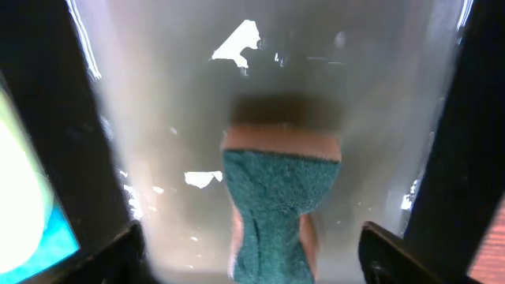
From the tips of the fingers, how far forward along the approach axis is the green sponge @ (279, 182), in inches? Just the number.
1.0
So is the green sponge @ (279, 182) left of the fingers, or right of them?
right
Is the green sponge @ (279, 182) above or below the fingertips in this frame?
above
